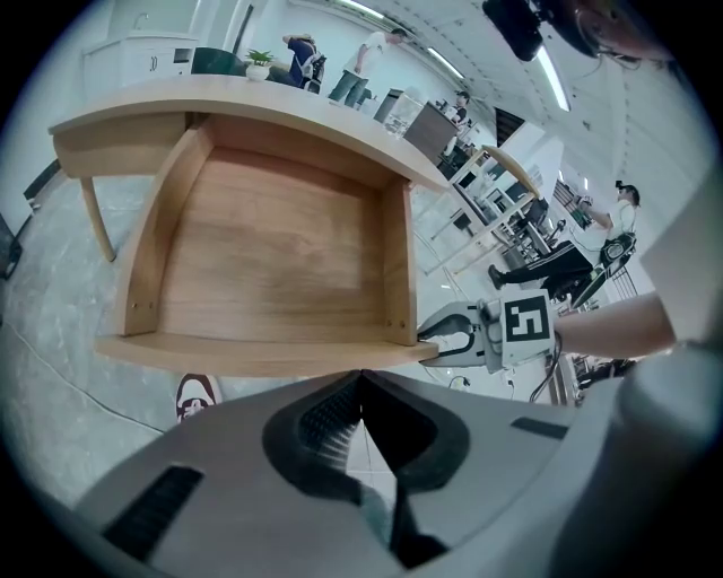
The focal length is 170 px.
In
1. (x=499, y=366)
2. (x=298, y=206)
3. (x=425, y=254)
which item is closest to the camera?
(x=499, y=366)

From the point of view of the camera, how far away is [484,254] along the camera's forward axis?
909mm

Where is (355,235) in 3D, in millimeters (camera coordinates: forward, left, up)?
(272, 11, 87)

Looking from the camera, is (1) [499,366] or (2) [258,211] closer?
(1) [499,366]

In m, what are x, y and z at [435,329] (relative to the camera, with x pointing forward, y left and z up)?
(0.262, -0.119, -0.067)

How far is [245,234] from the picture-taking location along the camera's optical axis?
19.6cm

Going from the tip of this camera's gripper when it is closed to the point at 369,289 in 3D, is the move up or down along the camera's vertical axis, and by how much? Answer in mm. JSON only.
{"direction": "up", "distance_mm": 51}

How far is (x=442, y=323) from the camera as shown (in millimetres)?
255

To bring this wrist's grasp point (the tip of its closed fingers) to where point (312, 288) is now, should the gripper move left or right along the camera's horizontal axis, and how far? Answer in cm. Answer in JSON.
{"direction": "left", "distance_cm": 7.8}

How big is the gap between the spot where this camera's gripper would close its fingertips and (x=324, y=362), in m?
0.08

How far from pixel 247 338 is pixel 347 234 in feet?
0.68

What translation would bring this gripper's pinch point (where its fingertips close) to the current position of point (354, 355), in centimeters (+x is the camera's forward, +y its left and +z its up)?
(7.5, 1.7, -2.2)

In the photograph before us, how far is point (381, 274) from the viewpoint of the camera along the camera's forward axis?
28.8 centimetres

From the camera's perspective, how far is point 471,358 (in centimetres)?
20.0

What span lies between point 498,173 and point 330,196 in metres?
4.78

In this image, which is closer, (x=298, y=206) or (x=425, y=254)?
(x=298, y=206)

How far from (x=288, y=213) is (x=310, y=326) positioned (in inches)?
6.51

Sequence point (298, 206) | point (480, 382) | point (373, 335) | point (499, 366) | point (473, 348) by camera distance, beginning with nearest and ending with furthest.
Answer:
point (499, 366)
point (473, 348)
point (298, 206)
point (373, 335)
point (480, 382)

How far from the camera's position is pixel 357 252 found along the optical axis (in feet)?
0.89

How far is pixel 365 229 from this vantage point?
281 millimetres

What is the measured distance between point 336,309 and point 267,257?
12.1cm

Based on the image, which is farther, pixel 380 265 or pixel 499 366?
pixel 380 265

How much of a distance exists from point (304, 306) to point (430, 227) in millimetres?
1403

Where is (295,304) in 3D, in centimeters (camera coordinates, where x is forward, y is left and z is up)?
(22.2, 9.1, -2.2)

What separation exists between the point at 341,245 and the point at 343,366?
0.17 meters

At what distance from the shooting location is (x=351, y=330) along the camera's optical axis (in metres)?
0.26

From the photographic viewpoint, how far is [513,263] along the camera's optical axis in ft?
8.46
